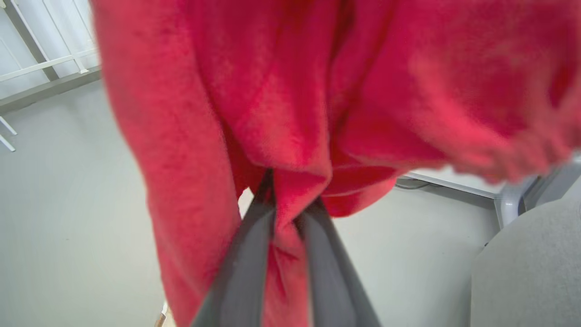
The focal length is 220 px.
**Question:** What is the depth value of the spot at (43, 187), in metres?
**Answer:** Approx. 0.737 metres.

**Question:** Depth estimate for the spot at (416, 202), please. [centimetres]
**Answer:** Approx. 73.3 centimetres.

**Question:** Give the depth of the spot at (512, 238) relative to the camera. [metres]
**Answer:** Approx. 0.316 metres.

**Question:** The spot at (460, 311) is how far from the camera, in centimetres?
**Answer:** Approx. 47.9 centimetres.

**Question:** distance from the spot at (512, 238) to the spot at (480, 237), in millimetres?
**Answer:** Approx. 384 millimetres.

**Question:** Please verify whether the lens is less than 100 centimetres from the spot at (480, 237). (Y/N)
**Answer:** Y.

